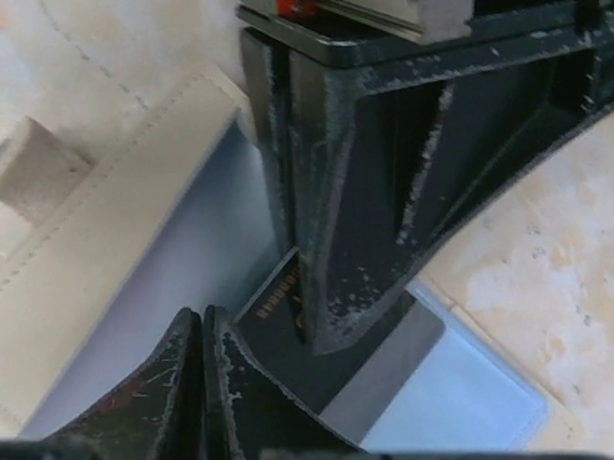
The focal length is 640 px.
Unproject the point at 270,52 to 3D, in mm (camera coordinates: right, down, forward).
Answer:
(-8, -39, 142)

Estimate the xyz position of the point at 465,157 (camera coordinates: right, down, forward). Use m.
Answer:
(0.034, -0.016, 0.148)

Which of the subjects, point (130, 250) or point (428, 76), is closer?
point (428, 76)

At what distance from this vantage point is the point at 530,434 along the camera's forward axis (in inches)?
8.17

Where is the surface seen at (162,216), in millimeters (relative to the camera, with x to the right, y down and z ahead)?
(-39, -4, 167)

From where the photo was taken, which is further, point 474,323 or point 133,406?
point 474,323

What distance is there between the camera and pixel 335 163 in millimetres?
124

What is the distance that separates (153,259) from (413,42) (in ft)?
0.307

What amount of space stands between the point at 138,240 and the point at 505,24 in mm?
101

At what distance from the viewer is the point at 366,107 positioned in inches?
5.12

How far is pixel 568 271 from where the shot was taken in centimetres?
20.7

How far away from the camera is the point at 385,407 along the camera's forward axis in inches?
7.18

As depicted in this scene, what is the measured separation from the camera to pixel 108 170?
0.532 ft

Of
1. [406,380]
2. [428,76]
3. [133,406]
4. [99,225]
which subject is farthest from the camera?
[406,380]

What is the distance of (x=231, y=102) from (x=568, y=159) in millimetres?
105

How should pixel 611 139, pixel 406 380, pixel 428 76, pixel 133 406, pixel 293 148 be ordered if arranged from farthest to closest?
1. pixel 611 139
2. pixel 406 380
3. pixel 293 148
4. pixel 428 76
5. pixel 133 406

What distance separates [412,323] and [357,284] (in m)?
0.034

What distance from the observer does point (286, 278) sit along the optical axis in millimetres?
165

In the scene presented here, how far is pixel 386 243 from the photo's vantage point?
0.152 metres

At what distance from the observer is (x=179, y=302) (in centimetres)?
17.1

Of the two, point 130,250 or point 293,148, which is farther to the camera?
point 130,250

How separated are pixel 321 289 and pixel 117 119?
0.068 metres
